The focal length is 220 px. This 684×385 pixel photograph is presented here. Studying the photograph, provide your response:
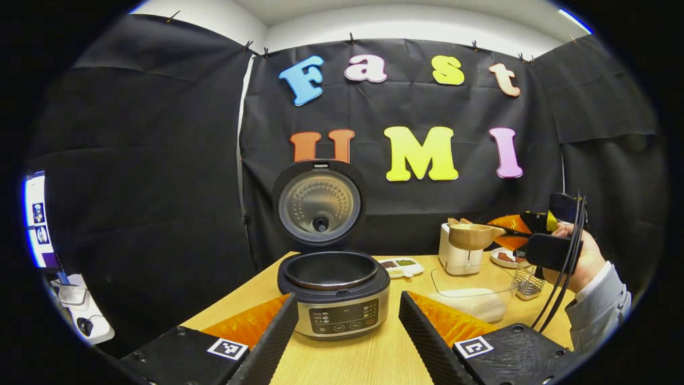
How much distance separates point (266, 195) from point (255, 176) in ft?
0.411

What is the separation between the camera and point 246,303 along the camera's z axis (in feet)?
1.502

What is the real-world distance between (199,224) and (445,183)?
1114 millimetres

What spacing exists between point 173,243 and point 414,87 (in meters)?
1.366

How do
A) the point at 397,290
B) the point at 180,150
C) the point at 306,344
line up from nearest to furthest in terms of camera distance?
1. the point at 306,344
2. the point at 397,290
3. the point at 180,150

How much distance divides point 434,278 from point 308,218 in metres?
0.427

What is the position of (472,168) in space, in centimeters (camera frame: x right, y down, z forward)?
(58.1, -12.8, 83.7)

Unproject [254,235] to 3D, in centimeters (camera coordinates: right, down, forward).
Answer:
(-46.1, 25.0, 104.2)

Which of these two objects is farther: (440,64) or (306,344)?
(440,64)

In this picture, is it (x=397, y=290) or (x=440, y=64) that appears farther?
(x=440, y=64)

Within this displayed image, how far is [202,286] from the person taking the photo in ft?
2.468

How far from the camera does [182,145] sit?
725 mm

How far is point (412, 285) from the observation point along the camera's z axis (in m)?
0.542

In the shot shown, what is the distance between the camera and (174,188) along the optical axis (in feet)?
2.308

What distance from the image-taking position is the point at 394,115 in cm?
93.5

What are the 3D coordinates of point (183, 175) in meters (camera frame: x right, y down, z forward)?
(-0.681, -0.093, 0.742)

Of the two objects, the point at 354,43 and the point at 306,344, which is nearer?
the point at 306,344

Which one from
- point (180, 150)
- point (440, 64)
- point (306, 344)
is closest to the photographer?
point (306, 344)

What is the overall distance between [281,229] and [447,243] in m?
0.529

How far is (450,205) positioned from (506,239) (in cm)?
58.7

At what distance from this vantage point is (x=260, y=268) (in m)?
1.049

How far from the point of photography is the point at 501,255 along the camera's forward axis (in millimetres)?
610

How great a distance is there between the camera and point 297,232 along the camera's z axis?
476 mm
